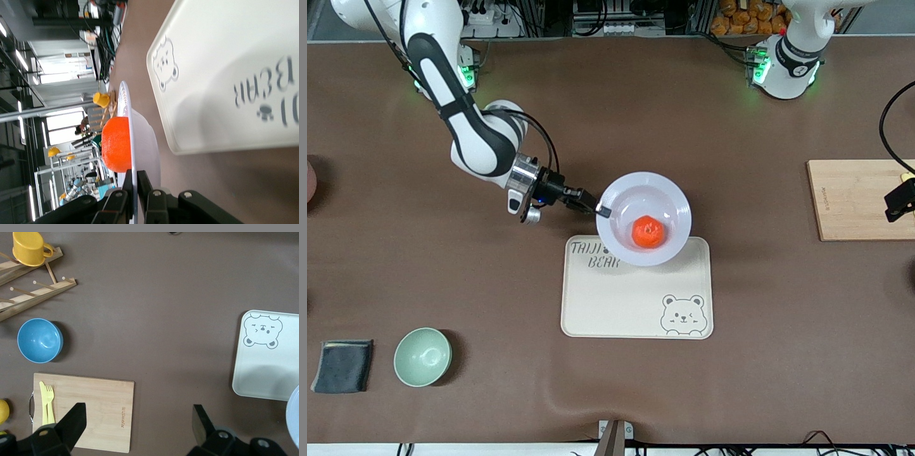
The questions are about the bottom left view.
[request] Which is nearer in depth, the surface at column 69, row 434 or the yellow fork seen at column 47, row 400? Answer in a sentence.
[reply] Measured from the camera, the closer of the surface at column 69, row 434 and the yellow fork seen at column 47, row 400 is the surface at column 69, row 434.
[request] Camera-to-surface at column 70, row 292 range? Answer in a sentence.
[reply] Seen from the camera, the surface at column 70, row 292 lies at a depth of 0.578 m.
[request] What's the depth to the surface at column 6, row 370? Answer in a sentence.
[reply] The camera's distance to the surface at column 6, row 370 comes out to 0.608 m.
[request] From the camera's point of view, is the surface at column 60, row 432 more than 0.2 m away?
[reply] No
[request] 1 m — is the surface at column 278, row 442 closer than that to the camera?
[reply] Yes
[request] Check whether the distance from the camera to the surface at column 170, row 284 is below 1 m.
[reply] Yes
[request] Could you estimate how far the surface at column 83, row 275 is from the camera? Answer in a sentence.
[reply] Seen from the camera, the surface at column 83, row 275 lies at a depth of 0.571 m.
